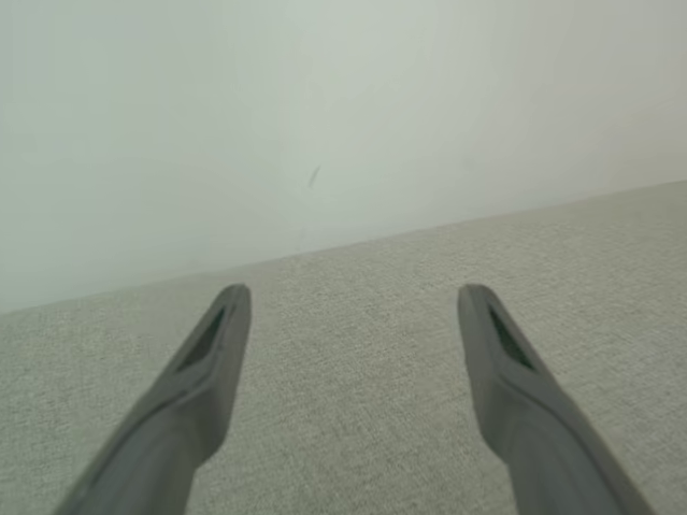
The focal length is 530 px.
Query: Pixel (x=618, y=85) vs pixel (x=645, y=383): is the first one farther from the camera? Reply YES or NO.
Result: YES.
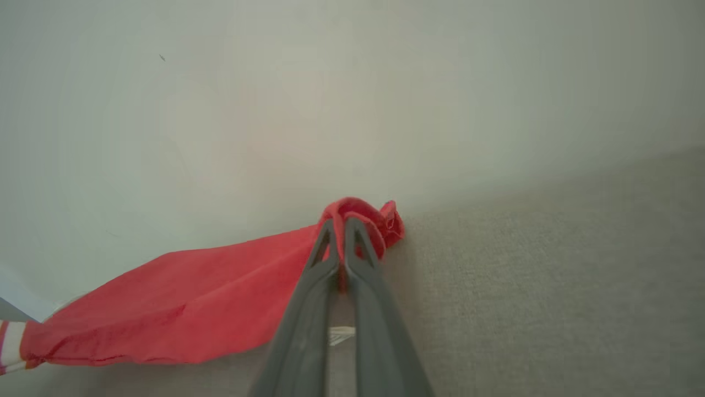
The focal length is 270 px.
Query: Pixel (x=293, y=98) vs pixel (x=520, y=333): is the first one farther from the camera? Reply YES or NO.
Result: YES.
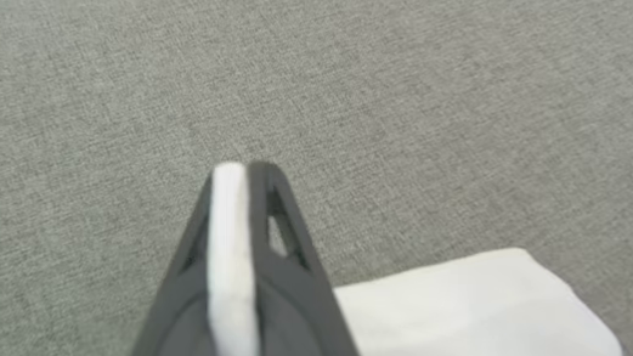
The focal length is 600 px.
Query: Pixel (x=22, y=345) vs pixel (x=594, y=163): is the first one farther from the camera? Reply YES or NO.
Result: NO.
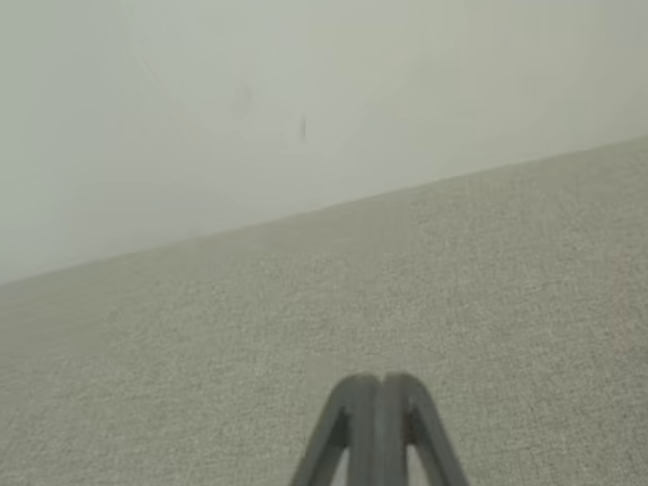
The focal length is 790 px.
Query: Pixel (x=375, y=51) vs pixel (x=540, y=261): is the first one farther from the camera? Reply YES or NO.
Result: YES.
